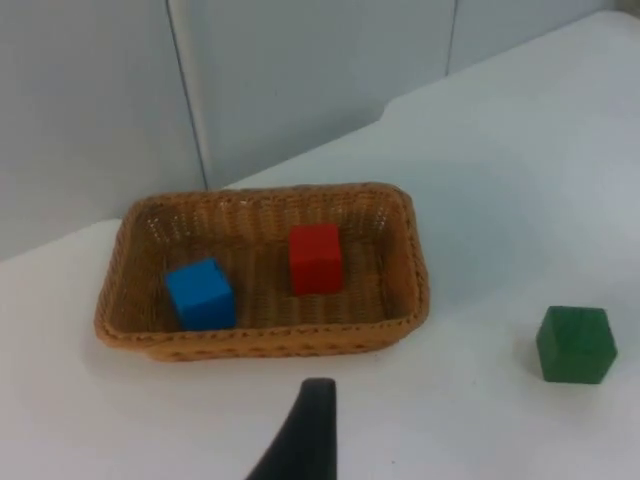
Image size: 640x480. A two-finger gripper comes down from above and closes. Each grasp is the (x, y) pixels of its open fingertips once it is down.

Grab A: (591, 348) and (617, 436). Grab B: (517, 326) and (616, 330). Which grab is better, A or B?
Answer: B

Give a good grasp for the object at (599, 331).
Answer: [[532, 313], [580, 392]]

